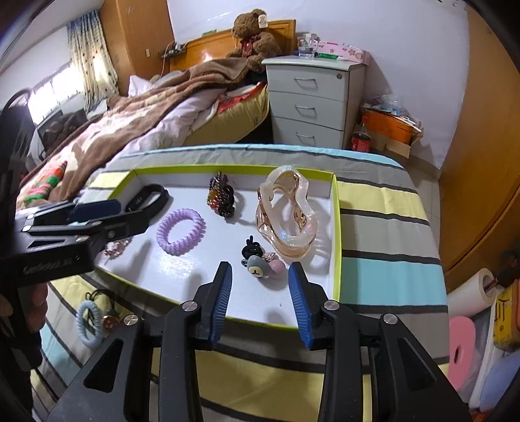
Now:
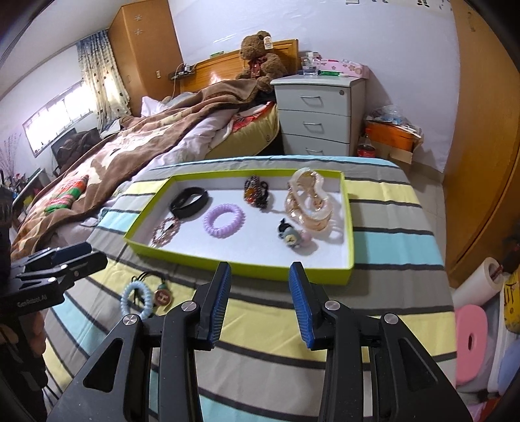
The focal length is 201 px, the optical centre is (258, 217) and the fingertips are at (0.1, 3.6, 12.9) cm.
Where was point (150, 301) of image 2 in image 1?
[100, 327]
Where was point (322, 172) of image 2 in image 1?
[308, 173]
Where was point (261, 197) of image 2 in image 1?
[226, 203]
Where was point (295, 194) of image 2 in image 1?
[267, 205]
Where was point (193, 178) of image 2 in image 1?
[154, 172]
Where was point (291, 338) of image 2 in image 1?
[249, 393]
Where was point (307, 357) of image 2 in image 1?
[268, 415]
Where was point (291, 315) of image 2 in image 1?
[250, 367]
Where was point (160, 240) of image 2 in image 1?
[113, 251]
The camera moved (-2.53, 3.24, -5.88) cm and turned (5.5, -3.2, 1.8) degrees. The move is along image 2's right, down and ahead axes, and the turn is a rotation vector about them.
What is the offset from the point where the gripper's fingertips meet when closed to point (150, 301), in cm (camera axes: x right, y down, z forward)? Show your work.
Same point in image 1: (100, 327)
Lens distortion: too large to triangulate
Estimated depth ≈ 18.4 cm
Right of the camera ≈ -12.0 cm
Down from the camera ≈ 9.2 cm
From the fingertips = (right, down, depth) - fingertips = (-12.0, 9.2, 18.4) - (0.1, 3.6, 12.9) = (-12.1, 5.6, 5.5) cm
Is that point where the fingertips would close? no
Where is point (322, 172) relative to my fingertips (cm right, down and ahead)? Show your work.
Same point in image 1: (308, 173)
Lens distortion: small
Corrected for the turn = (308, 173) rotated by (-5.5, 3.2, -1.8) degrees = (318, 191)
Parallax in y = 191 - 172 = 19 px
Pixels from centre = 191 - 217 = -26 px
Depth = (focal length × move down - pixels from centre × move ahead) / parallax = (201 × 3.24 - (-26) × (-5.88)) / 19 = (651.24 - 152.88) / 19 = 498.36 / 19 = 26.2 cm
Right of the camera ≈ 8.8 cm
Down from the camera ≈ -6.2 cm
From the fingertips = (right, down, depth) - fingertips = (8.8, -6.2, 26.2) - (0.1, 3.6, 12.9) = (8.7, -9.8, 13.3) cm
Is that point where the fingertips would close? no
